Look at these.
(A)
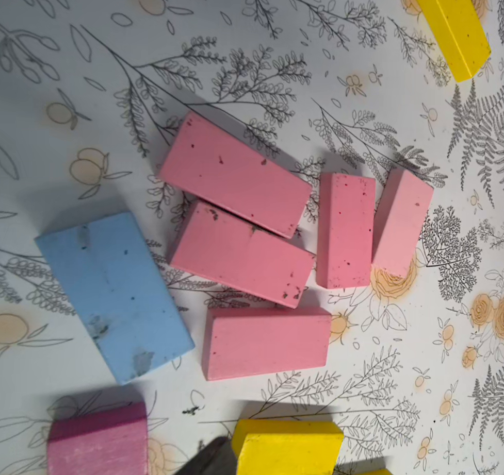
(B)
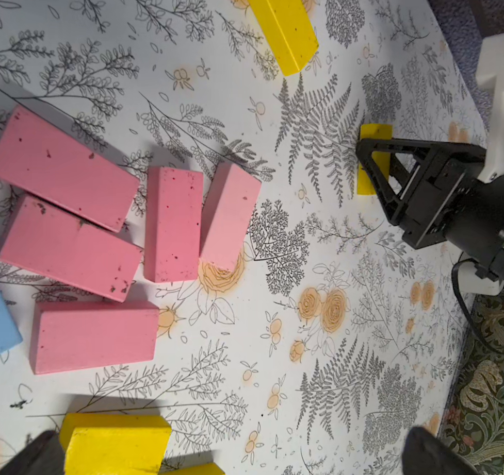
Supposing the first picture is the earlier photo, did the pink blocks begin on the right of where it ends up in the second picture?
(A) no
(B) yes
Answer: B
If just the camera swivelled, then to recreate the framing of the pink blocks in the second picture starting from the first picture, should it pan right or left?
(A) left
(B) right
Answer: B
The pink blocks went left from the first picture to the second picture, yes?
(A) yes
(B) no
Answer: A
